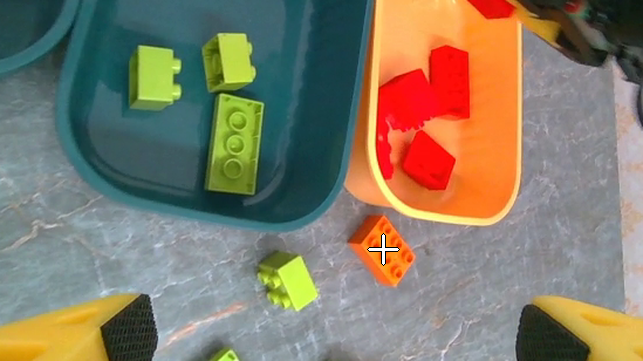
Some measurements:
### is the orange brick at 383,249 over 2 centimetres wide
yes

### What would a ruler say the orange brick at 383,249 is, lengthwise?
5.2 centimetres

